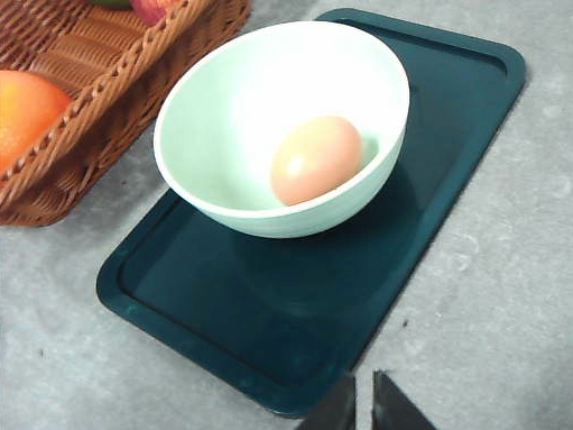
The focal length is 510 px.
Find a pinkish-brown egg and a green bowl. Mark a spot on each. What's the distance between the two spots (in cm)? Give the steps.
Pinkish-brown egg: at (316, 157), depth ≈ 26.4 cm
Green bowl: at (231, 125), depth ≈ 30.0 cm
Gap in the image plane ≈ 6.0 cm
Depth gap = 30.0 - 26.4 = 3.6 cm
Total distance = √(gap in the image plane² + depth gap²) = √(6.0² + 3.6²) = 7.0 cm
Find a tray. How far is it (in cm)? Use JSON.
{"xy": [298, 326], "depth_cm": 26.4}
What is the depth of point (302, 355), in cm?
25.6
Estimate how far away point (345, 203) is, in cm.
24.0
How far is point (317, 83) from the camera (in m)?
0.300
